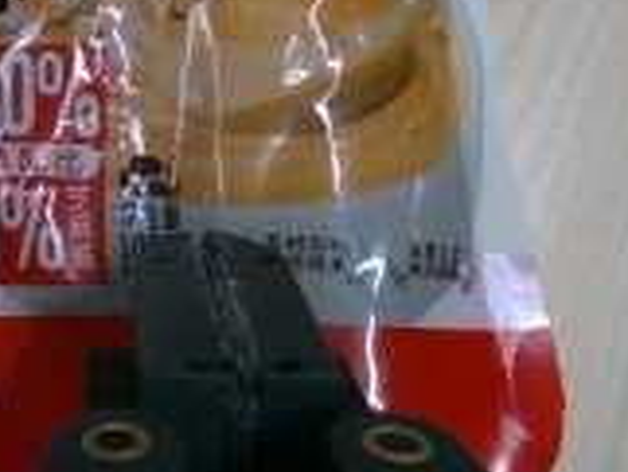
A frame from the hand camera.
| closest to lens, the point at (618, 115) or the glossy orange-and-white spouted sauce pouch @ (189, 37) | The glossy orange-and-white spouted sauce pouch @ (189, 37). |
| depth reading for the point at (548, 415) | 12.1cm. |
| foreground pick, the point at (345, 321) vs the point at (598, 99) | The point at (345, 321). |
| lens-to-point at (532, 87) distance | 14.7cm. |
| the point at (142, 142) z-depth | 10.5cm. |
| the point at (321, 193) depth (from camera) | 11.2cm. |
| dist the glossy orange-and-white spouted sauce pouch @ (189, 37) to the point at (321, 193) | 2.6cm. |
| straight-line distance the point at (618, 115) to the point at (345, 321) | 7.3cm. |
